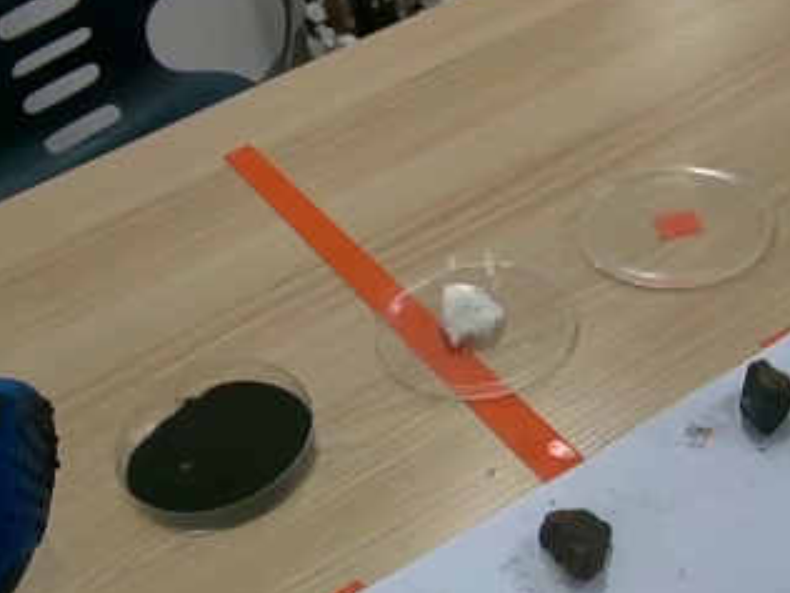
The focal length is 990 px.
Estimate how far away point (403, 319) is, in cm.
46.9
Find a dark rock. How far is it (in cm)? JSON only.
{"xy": [573, 534], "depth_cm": 34.9}
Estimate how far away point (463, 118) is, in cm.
58.3
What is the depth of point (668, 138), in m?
0.531
